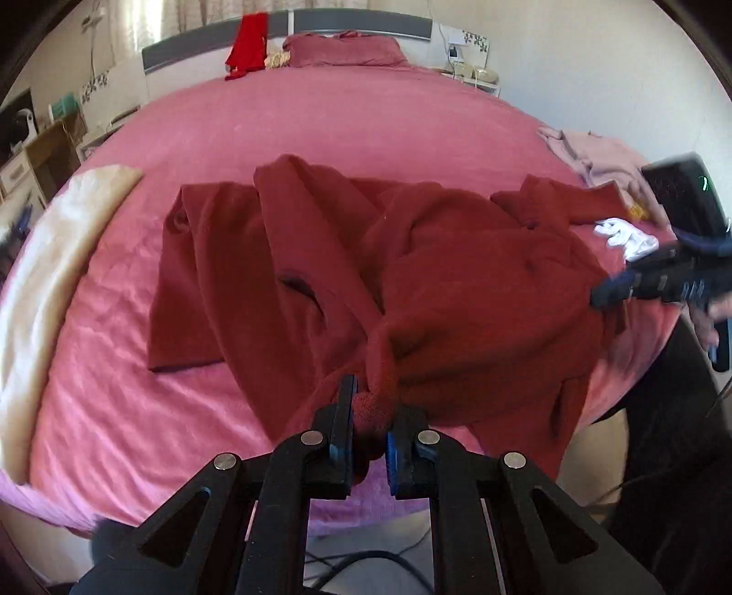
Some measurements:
Tell me if point [578, 361] is nearer to the camera than 7cm.
A: Yes
B: No
=> B
Which object, point [345, 163] or point [296, 352], has more distance to the camera?
A: point [345, 163]
B: point [296, 352]
=> A
which is nearer, point [369, 168] or point [562, 431]
A: point [369, 168]
B: point [562, 431]
=> B
Estimate the real-world distance between point [222, 367] and point [296, 352].
A: 1.8cm
B: 6.1cm
C: 4.0cm
D: 2.7cm
=> C
